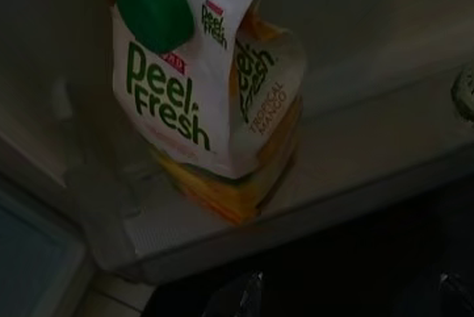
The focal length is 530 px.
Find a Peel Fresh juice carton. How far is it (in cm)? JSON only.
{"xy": [200, 84], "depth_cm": 20.7}
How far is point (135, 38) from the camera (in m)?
0.20
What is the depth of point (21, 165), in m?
0.28
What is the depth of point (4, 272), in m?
0.51
